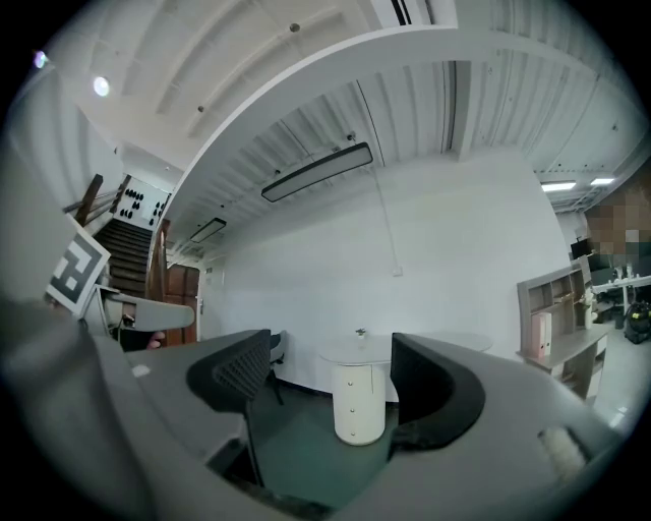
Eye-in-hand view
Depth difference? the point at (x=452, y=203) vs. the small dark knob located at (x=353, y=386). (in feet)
approx. 1.4 feet
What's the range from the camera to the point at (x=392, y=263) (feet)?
approx. 4.5 feet
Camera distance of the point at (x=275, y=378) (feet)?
approx. 5.3 feet
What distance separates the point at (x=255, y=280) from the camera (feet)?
approx. 7.1 feet
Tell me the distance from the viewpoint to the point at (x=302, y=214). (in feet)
approx. 6.6 feet
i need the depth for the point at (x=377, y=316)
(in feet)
approx. 4.3 feet
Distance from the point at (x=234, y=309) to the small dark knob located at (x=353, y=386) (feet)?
approx. 7.5 feet
